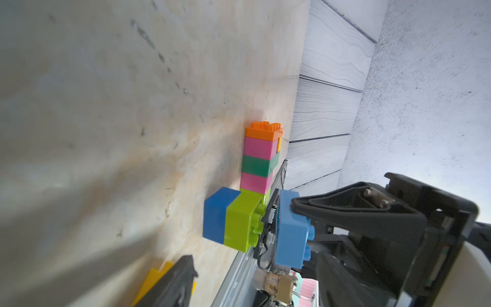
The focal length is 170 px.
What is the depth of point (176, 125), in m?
0.09
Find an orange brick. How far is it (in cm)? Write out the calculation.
Position in the image: (266, 131)
Opposite edges: (262, 139), (266, 121)
Size in the image = sqrt((266 - 262)^2 + (139 - 121)^2) = 18 px
Real size: about 2.0 cm
Distance from the camera = focal length * real size / size in the image = 170 * 2.0 / 18 = 18.9 cm
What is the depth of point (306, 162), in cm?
67.3
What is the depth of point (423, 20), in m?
0.51
